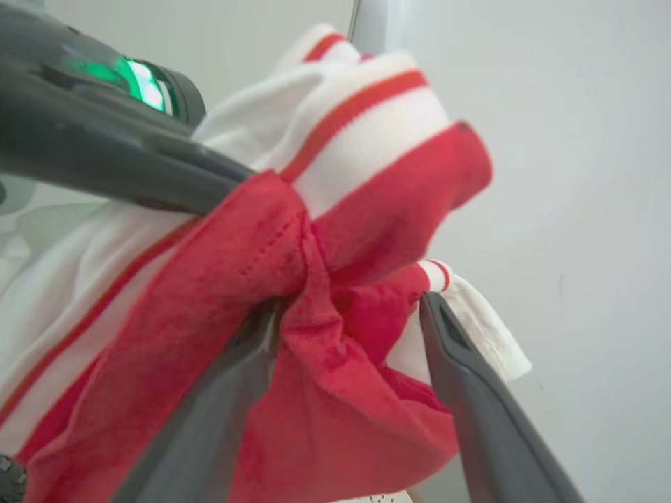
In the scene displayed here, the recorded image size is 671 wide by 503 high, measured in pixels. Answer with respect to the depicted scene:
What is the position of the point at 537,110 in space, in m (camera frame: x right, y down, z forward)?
(0.262, -0.184, 0.436)

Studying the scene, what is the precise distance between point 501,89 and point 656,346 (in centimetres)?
38.4

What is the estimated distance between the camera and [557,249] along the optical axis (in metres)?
0.43

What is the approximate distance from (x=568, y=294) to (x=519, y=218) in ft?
0.39

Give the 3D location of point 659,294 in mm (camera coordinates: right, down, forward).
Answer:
(376, 48, 358)

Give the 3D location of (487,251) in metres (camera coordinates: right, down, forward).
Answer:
(0.222, 0.000, 0.488)

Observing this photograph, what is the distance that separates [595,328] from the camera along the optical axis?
0.40m

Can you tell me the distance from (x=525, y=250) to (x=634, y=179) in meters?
0.14

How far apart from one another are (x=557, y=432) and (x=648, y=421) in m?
0.11

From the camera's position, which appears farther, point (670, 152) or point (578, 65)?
point (578, 65)

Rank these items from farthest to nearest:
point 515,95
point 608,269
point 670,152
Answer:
point 515,95 → point 608,269 → point 670,152

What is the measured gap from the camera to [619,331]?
38.6 cm

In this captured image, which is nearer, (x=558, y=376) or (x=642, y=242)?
(x=642, y=242)

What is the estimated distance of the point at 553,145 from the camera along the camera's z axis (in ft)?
1.39

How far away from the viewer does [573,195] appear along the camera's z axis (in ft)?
1.35

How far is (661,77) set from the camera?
34.1cm

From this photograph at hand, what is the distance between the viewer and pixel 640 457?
384mm

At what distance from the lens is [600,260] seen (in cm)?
39.6

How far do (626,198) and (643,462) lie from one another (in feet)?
1.13

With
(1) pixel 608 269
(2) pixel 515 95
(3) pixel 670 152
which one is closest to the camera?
(3) pixel 670 152

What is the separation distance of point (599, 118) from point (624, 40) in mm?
85

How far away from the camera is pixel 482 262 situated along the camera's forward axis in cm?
49.2

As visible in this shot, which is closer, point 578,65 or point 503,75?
point 578,65
